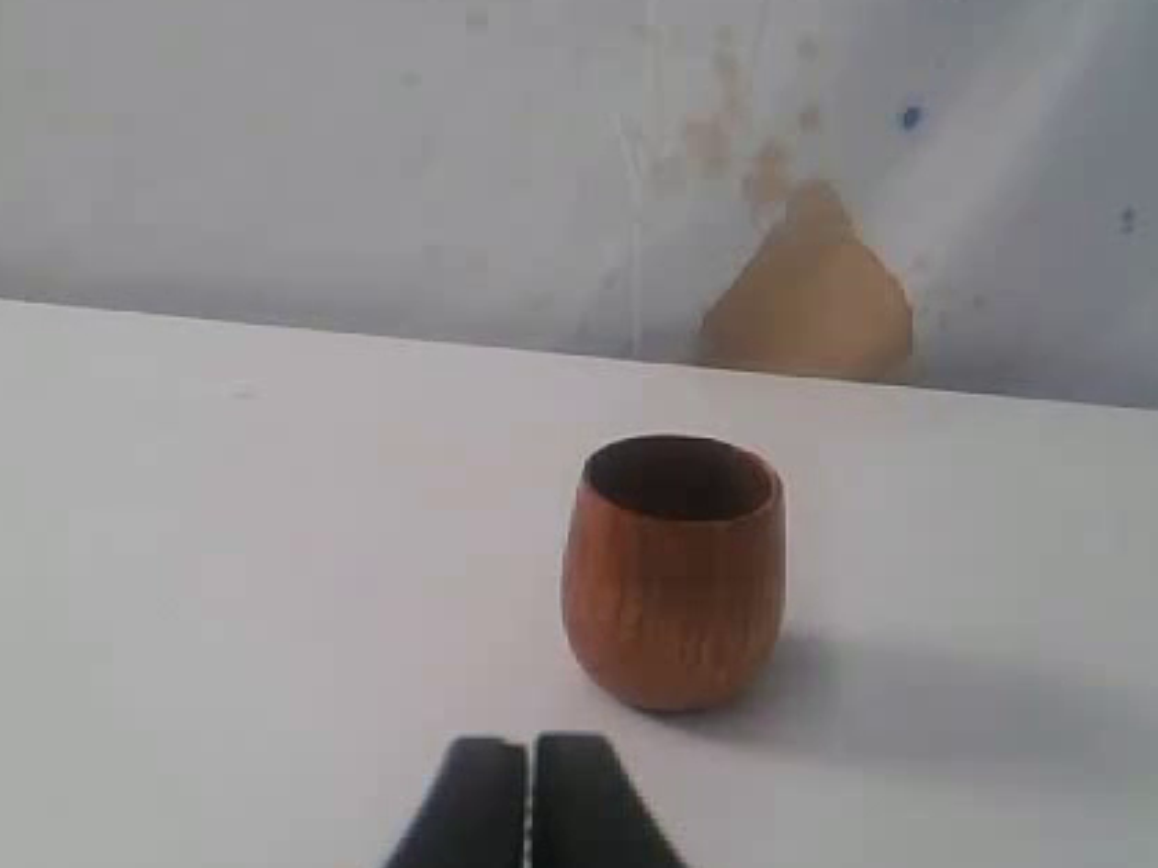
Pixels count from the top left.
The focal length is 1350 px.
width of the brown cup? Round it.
7 cm
